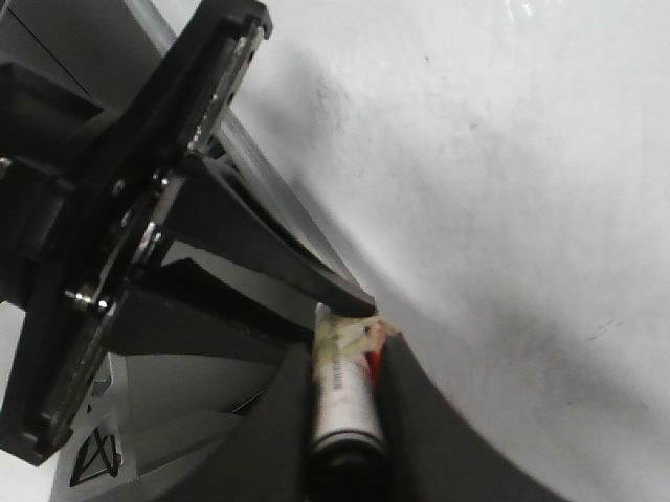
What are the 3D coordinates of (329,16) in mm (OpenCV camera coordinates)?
(-4, -99, 228)

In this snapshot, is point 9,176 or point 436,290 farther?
point 436,290

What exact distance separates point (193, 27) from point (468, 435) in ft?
0.445

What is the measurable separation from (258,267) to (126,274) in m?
0.038

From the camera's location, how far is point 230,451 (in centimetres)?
7.2

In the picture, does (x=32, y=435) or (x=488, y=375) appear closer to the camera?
(x=32, y=435)

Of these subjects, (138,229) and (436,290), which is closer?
(138,229)

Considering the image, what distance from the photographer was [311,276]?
15.0 cm

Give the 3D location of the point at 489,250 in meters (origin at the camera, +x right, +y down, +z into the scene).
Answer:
(0.056, 0.004, 0.192)

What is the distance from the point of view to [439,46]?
190 millimetres

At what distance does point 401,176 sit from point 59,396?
145 millimetres

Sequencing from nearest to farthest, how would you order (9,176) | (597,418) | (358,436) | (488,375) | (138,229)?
(358,436) → (9,176) → (138,229) → (597,418) → (488,375)

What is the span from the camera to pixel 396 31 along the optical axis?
20.2 cm

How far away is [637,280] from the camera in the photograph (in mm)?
158

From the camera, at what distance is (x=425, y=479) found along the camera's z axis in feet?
0.208

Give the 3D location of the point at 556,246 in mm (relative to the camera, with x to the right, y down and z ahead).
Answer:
(73, 2, 174)

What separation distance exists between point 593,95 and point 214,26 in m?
0.116

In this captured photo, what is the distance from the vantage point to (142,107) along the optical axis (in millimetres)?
144

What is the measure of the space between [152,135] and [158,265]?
0.040 m

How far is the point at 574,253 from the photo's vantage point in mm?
170

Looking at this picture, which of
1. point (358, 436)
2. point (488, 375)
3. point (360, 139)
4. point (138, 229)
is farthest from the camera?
point (360, 139)

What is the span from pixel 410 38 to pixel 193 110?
91 millimetres

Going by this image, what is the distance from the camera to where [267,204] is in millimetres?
279
